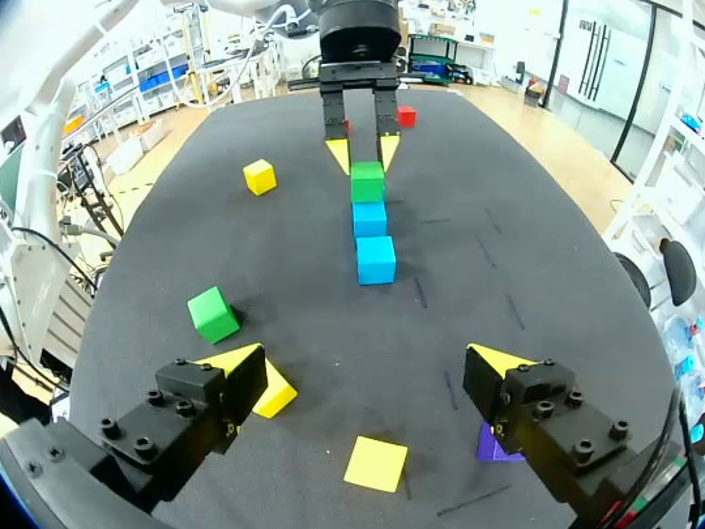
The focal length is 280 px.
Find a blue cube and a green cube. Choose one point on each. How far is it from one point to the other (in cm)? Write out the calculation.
Blue cube: pixel (376, 254), depth: about 22.6 cm
Green cube: pixel (214, 320), depth: about 18.0 cm
Gap in the image plane: about 13.3 cm
Depth gap = 22.6 - 18.0 = 4.6 cm
Distance = sqrt(gap in the image plane^2 + depth gap^2) = sqrt(13.3^2 + 4.6^2) = 14.1 cm
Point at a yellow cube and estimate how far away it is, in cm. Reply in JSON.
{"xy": [376, 463], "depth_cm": 12.0}
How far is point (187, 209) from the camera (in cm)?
30.5
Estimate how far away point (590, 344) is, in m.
0.196
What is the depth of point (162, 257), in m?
0.249
